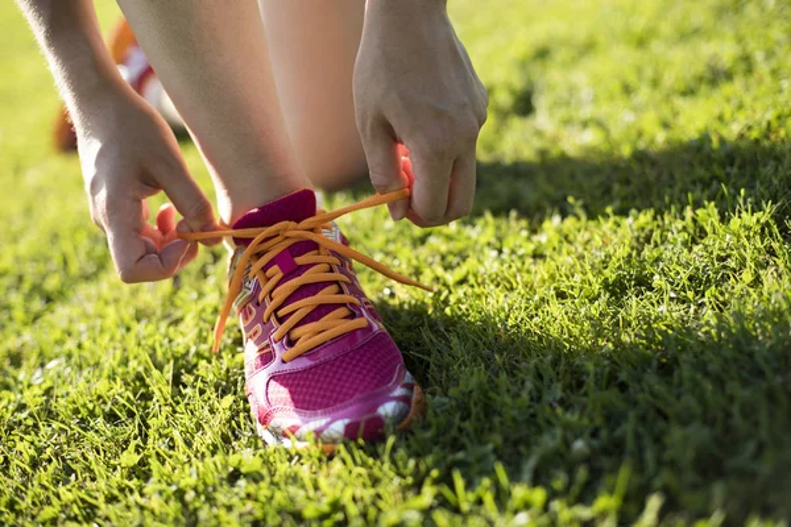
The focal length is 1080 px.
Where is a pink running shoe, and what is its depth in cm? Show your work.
Pixel: (313, 328)
Opposite edges: (273, 202), (352, 439)
Apparent size = sqrt((352 - 273)^2 + (439 - 202)^2) = 250 px
True size: about 17.0 cm
Distance = focal length * true size / apparent size = 1080 * 17.0 / 250 = 73.4 cm
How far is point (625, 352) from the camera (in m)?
0.685
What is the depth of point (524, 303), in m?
0.765
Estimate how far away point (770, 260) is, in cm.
72.7
